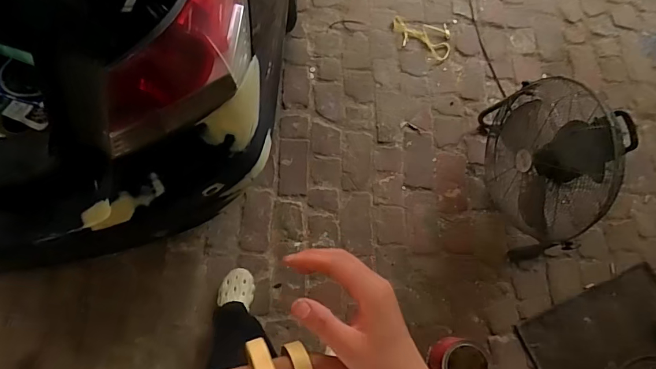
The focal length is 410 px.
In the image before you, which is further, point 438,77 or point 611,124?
point 438,77

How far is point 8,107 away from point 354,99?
3.586 feet

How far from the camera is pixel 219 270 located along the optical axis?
56.30 inches

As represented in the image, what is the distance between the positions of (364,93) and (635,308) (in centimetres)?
125.1

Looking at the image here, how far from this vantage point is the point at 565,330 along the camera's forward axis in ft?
4.94

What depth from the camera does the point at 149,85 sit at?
2.238ft

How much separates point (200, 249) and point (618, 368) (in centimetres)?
149.9

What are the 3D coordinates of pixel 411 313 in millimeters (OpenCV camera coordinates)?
(294, 454, 1421)

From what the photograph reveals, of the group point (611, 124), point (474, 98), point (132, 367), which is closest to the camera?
point (611, 124)

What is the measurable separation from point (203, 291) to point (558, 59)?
5.421ft

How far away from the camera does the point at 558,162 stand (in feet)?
4.22

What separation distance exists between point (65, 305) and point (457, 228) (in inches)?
54.25

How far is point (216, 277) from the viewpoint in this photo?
1.43m

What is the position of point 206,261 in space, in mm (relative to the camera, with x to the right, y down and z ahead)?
(-430, 273, 1434)

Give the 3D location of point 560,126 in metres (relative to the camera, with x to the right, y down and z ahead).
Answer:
(0.699, -0.174, 1.213)

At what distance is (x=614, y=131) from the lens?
1044mm

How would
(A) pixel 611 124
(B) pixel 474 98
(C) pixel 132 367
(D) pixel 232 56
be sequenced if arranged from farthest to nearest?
(B) pixel 474 98
(C) pixel 132 367
(A) pixel 611 124
(D) pixel 232 56

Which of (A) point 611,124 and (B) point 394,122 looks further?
(B) point 394,122

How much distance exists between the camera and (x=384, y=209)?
1.48 m

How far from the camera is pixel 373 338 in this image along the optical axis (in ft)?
1.09

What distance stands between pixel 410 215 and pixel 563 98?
609 millimetres

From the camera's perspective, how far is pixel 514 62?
165.2 cm

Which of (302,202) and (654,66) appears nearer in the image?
(302,202)
